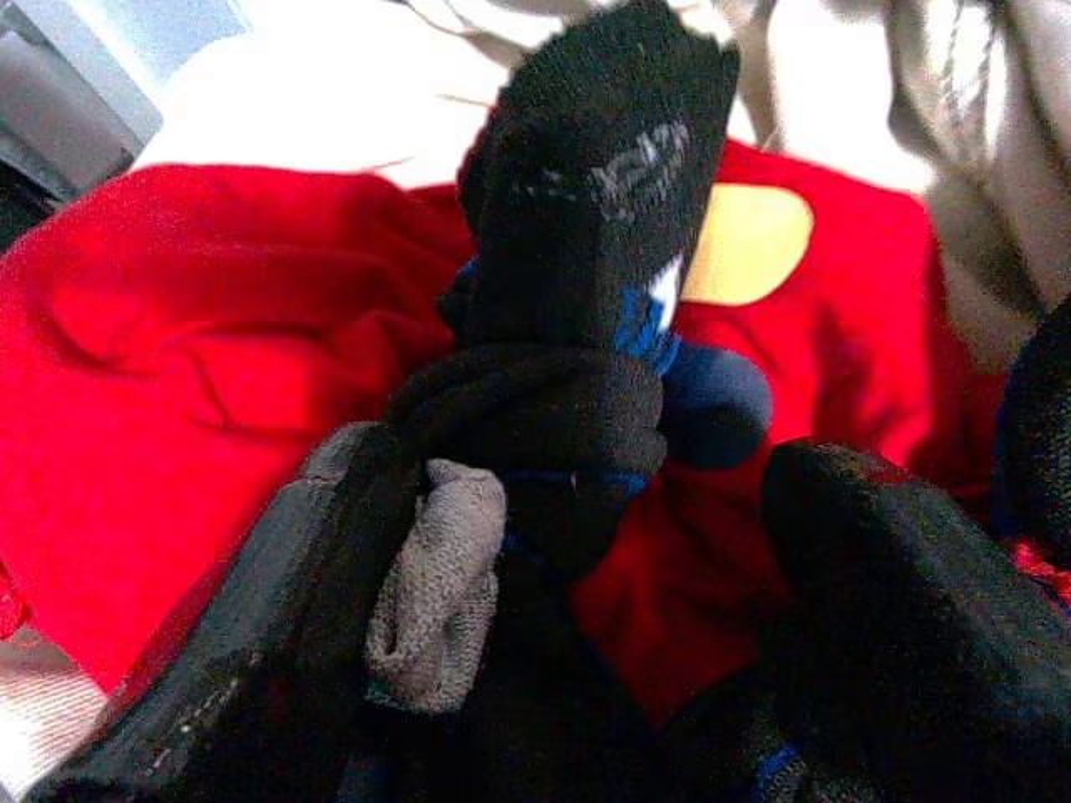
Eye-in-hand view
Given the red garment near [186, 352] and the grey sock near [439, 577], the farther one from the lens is the red garment.
